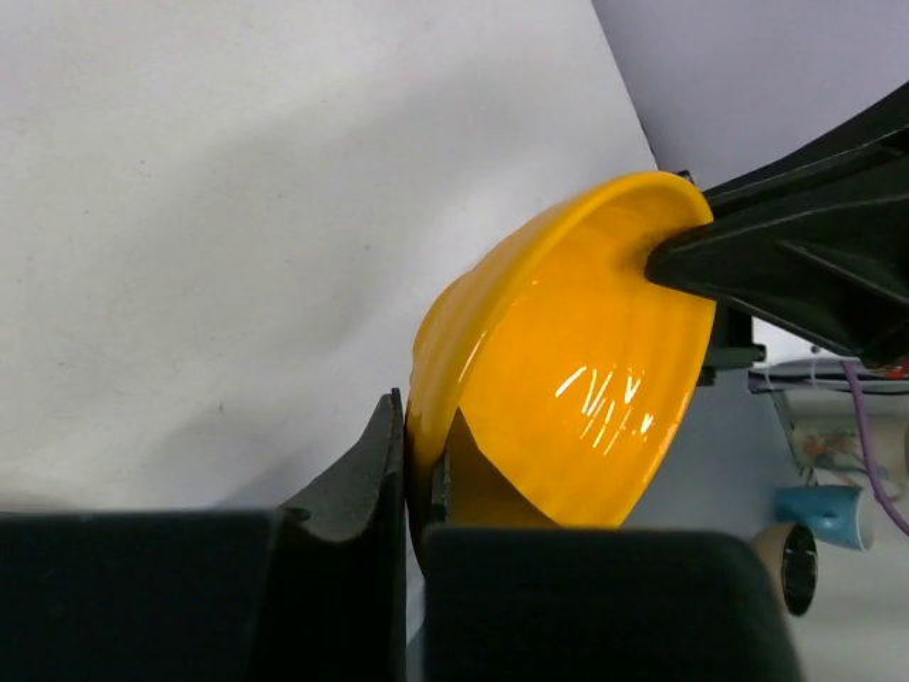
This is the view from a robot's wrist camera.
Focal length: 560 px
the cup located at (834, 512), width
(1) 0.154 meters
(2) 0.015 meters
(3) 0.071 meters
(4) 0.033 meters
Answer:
3
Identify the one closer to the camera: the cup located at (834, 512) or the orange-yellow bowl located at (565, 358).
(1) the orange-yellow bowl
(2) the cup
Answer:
1
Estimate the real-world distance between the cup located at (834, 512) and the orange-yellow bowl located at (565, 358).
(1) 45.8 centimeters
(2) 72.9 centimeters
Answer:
2
